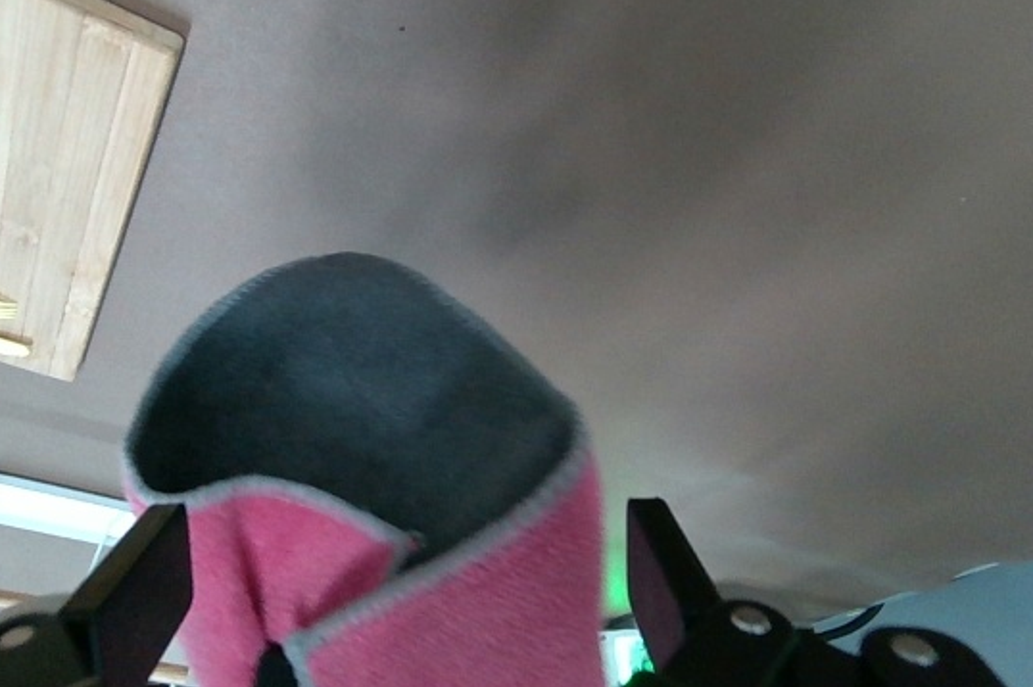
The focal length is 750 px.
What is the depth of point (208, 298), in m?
0.492
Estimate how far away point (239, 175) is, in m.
0.413
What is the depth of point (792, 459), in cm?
60.8
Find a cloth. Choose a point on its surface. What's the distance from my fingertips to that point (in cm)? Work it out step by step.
Where the fingertips would meet: at (410, 511), depth ≈ 16.4 cm
Cloth: at (350, 402), depth ≈ 23.3 cm
Ahead = object depth − fingertip depth = 23.3 − 16.4 = 6.9 cm
Right of the fingertips ≈ -2.3 cm
Down from the fingertips ≈ -0.9 cm
Total distance = √(ahead² + right² + down²) = √(6.9² + (-2.3)² + (-0.9)²) = 7.3 cm
